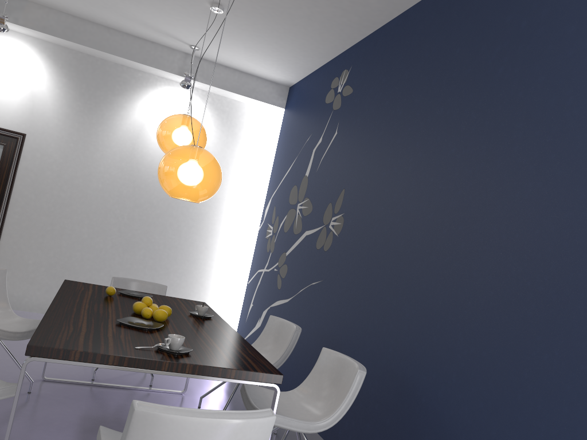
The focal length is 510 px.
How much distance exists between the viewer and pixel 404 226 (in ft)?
11.5

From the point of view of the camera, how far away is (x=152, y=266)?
21.5 ft

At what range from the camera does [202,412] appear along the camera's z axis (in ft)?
5.41

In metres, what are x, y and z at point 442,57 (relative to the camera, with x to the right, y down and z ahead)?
(1.04, -1.13, 3.53)

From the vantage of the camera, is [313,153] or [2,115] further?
[2,115]

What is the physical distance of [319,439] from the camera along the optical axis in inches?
153

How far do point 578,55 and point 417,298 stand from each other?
1607 millimetres

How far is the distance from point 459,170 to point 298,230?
8.19 feet

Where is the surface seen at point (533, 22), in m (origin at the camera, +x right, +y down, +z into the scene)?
(1.31, -1.08, 2.77)

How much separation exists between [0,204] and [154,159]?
184cm

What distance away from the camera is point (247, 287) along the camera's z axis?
6606 mm

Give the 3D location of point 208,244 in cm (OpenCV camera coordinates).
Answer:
(-114, 33, 680)

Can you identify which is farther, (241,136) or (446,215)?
(241,136)

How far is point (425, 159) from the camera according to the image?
136 inches

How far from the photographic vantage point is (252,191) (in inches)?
275

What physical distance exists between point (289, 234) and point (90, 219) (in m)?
2.56

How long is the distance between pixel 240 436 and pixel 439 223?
1950 millimetres

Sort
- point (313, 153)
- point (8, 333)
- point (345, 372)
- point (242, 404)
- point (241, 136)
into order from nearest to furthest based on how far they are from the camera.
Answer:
point (345, 372)
point (8, 333)
point (242, 404)
point (313, 153)
point (241, 136)

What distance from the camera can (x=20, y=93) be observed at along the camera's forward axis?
5.99 metres

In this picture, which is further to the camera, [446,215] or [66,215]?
[66,215]

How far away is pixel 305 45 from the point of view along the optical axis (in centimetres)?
533

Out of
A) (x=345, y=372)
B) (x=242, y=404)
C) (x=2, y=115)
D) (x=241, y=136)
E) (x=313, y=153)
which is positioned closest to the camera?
(x=345, y=372)

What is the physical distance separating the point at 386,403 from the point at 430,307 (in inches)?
28.1
